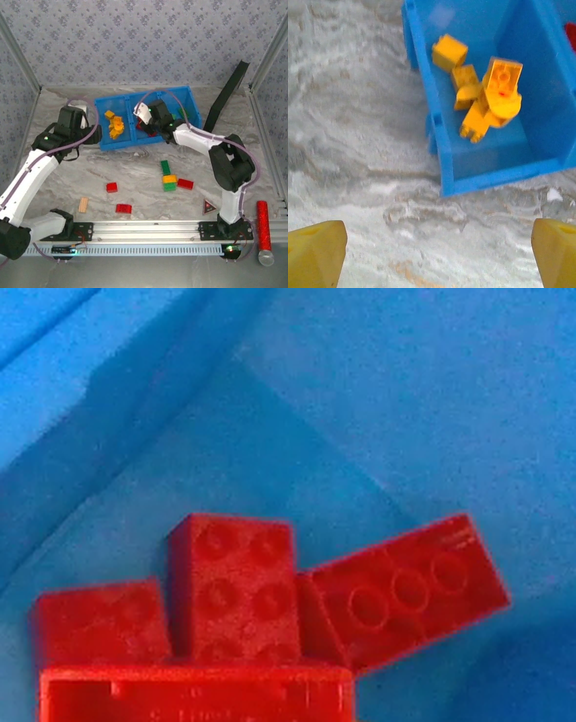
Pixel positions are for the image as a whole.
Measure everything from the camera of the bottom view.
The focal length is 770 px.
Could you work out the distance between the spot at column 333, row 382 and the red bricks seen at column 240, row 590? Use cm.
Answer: Looks like 7.6 cm.
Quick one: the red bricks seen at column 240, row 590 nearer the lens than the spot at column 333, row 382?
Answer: yes
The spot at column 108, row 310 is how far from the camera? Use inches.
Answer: I'd estimate 4.5 in.
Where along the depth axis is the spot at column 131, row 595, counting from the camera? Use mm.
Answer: Looks like 193 mm.
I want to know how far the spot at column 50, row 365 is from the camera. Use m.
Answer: It's 0.107 m away.
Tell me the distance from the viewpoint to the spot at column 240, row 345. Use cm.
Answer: About 25.1 cm.
